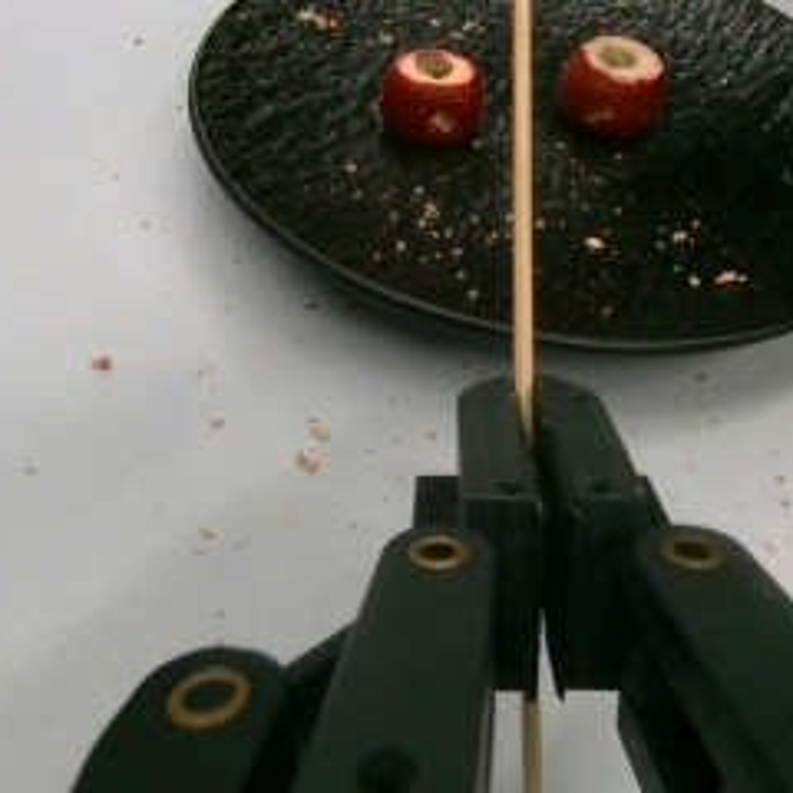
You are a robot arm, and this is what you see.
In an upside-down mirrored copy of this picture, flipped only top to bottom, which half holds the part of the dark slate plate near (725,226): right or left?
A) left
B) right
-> B) right
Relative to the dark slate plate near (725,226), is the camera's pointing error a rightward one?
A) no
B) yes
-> A) no
